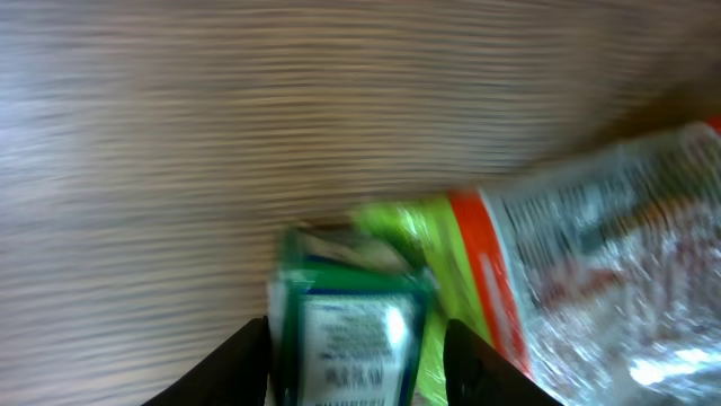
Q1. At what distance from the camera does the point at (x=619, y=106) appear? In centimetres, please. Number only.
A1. 11.1

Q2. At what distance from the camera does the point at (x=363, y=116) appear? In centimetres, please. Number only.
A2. 9.6

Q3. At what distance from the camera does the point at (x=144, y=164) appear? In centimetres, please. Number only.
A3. 8.8

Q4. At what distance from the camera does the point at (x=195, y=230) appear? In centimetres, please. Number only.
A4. 9.4

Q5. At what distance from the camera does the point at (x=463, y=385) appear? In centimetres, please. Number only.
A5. 7.7

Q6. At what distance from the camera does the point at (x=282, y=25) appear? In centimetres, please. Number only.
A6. 8.7

